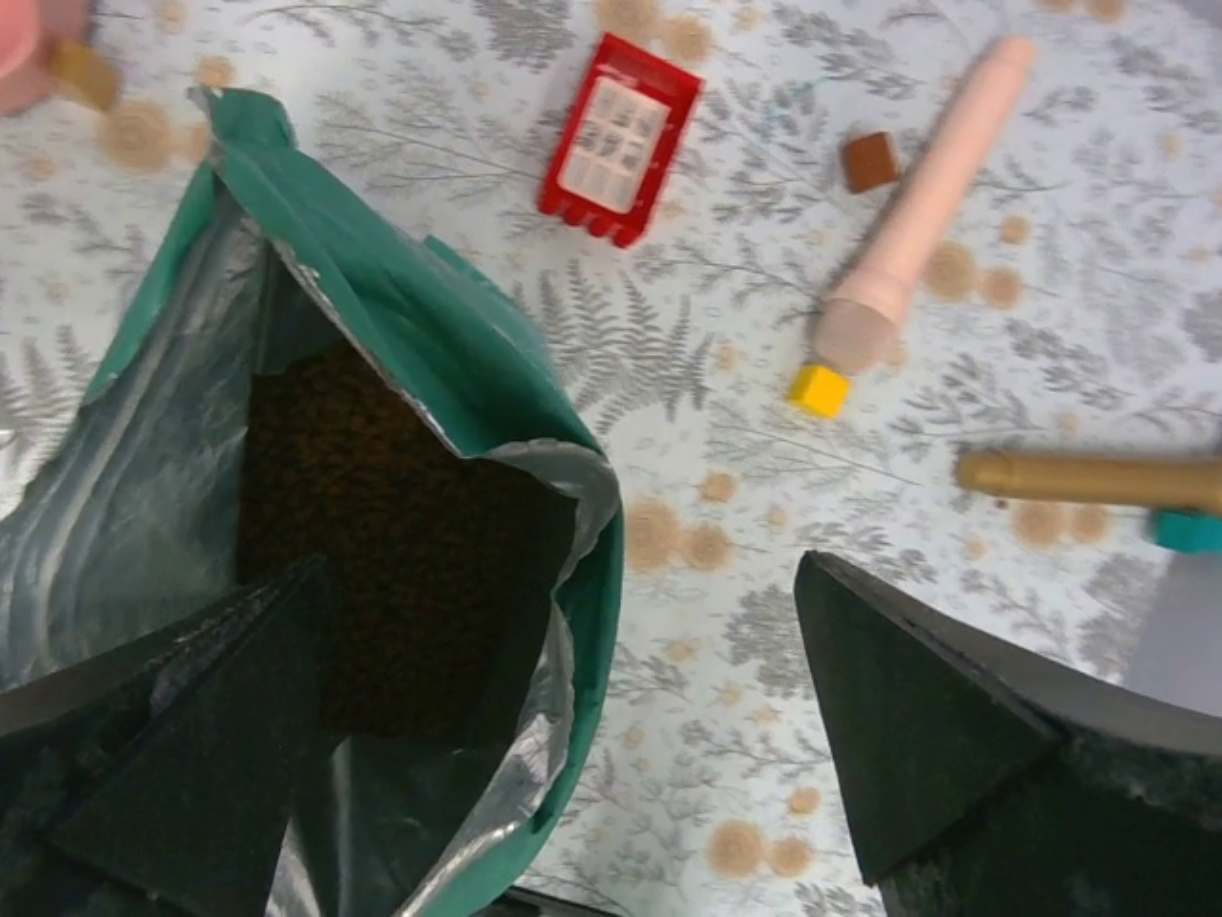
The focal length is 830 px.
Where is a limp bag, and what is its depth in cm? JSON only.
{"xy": [193, 501], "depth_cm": 18.0}
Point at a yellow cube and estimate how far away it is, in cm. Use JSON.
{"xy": [821, 386], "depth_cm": 50.3}
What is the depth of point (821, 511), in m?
0.536
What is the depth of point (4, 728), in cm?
7.1
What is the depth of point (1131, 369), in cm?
56.9
